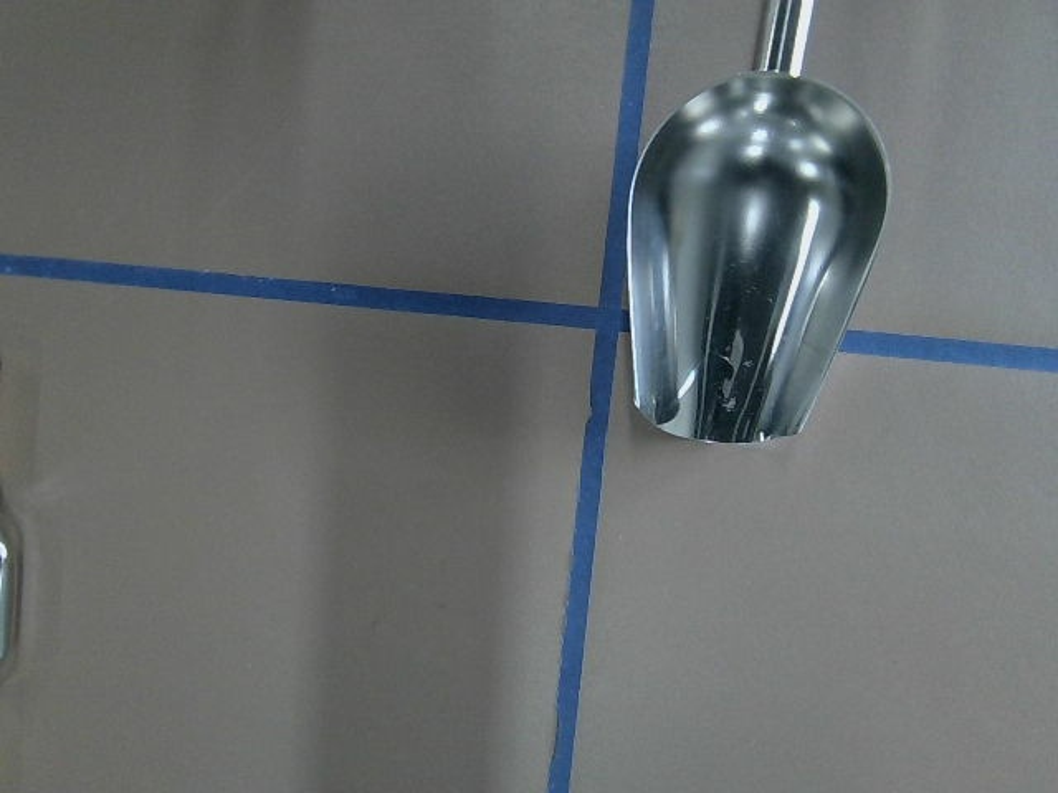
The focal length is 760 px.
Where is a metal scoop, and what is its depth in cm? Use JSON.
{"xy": [754, 265], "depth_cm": 30.1}
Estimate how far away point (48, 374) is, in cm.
36.7
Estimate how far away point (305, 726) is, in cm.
36.3
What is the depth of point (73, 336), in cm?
36.5
